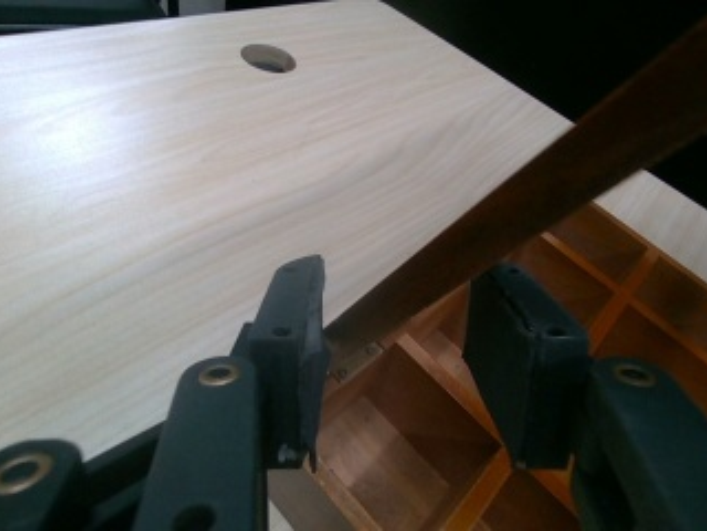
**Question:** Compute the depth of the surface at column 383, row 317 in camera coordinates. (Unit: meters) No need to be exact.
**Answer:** 0.09 meters.

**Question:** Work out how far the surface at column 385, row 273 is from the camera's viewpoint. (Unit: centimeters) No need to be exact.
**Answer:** 29 centimeters.

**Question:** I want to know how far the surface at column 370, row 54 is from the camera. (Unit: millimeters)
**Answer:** 488 millimeters.

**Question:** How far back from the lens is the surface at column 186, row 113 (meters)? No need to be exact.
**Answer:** 0.34 meters.

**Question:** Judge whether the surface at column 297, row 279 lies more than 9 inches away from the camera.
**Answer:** No.

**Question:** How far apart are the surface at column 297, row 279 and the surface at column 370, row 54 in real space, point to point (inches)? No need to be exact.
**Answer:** 18 inches.

